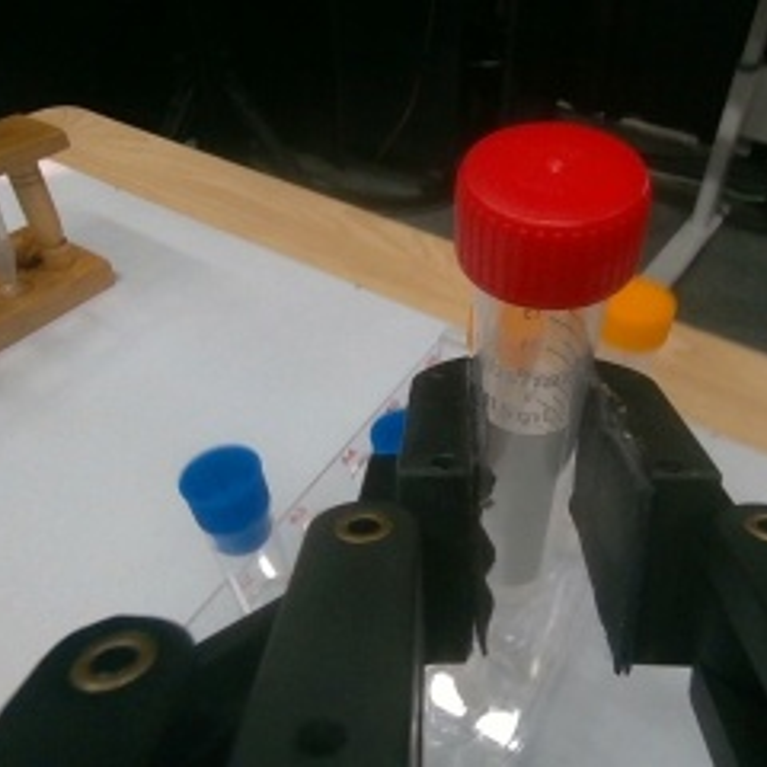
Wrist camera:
object width the red cap seen at [551, 183] - 16mm.
distance camera to the red cap seen at [551, 183] - 59mm.
